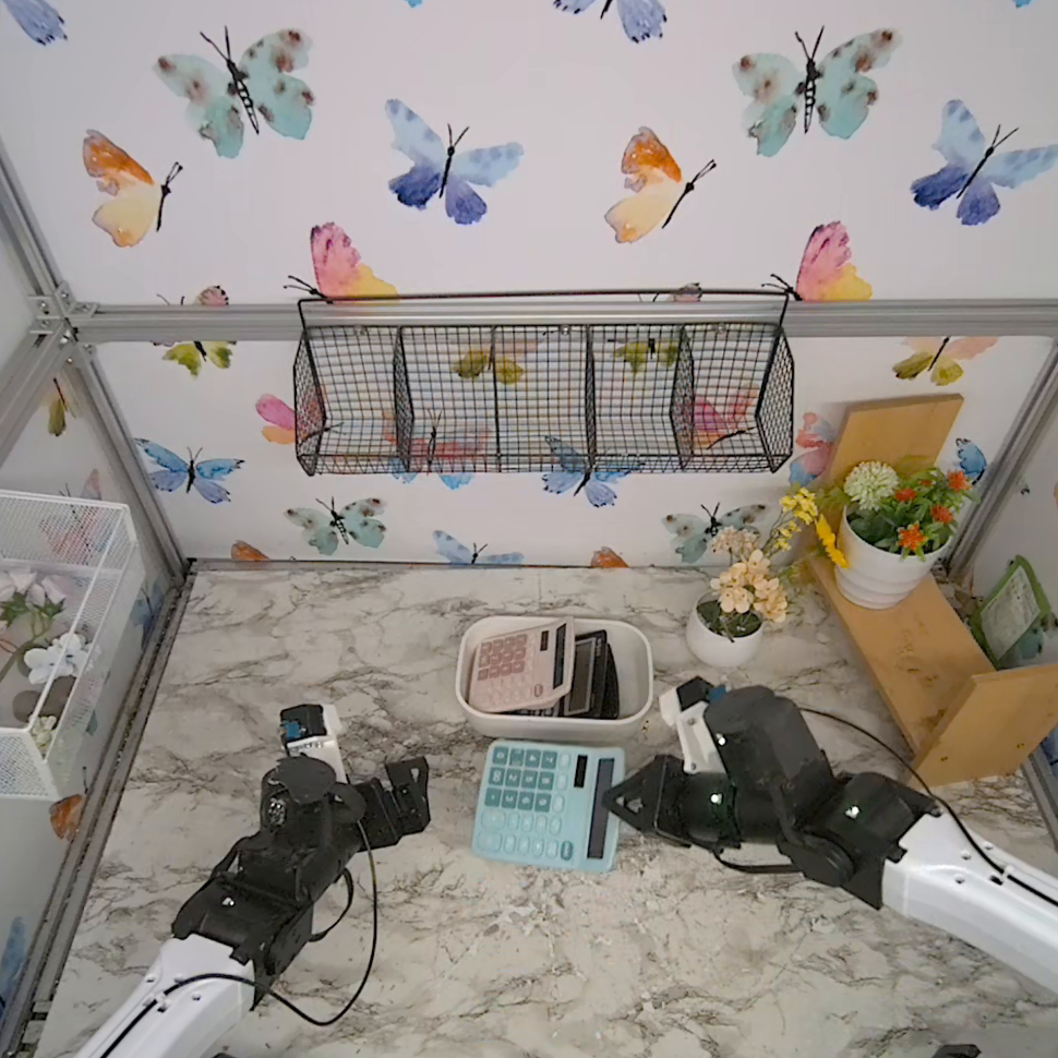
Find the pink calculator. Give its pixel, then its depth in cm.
(525, 666), 104.2 cm
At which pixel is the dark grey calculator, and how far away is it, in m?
(594, 685), 1.013 m
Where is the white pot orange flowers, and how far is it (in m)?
(893, 524), 1.005 m
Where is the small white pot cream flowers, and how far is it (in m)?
(730, 624), 1.090 m
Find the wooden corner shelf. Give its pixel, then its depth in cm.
(929, 668), 102.7 cm
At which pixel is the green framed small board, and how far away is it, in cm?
(1016, 606), 112.9 cm
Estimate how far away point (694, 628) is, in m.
1.085
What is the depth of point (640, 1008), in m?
0.838
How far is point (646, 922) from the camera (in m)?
0.895
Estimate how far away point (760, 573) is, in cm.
96.9
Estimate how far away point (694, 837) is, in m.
0.695
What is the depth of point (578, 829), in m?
0.782
